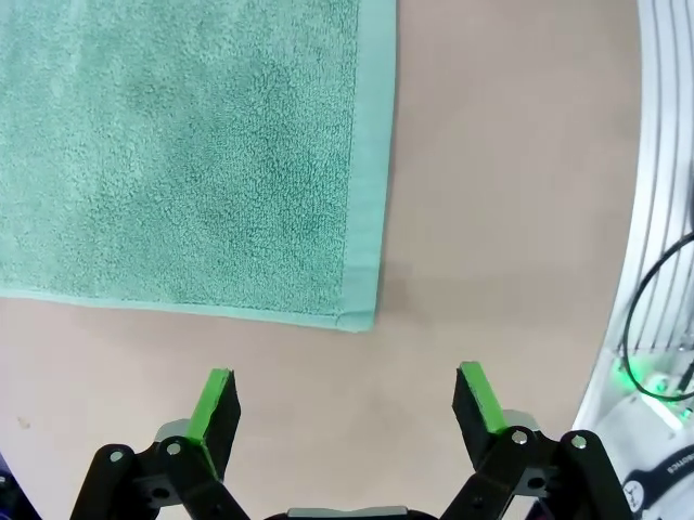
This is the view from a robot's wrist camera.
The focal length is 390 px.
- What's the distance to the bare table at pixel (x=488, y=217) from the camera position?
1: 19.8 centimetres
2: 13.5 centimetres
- 1
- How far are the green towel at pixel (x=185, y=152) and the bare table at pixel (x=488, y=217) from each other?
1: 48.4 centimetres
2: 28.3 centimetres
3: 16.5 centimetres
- 3
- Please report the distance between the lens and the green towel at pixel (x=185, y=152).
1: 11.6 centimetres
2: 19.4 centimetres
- 2
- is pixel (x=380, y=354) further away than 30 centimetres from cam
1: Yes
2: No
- 2
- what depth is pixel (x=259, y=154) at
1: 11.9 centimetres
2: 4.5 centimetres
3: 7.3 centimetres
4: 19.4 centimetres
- 4
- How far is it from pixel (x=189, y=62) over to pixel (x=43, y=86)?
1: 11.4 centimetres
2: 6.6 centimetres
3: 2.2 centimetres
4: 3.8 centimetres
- 1
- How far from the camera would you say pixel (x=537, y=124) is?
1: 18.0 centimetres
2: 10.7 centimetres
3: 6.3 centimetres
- 1
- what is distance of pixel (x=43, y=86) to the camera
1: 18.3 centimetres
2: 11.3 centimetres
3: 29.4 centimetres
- 1
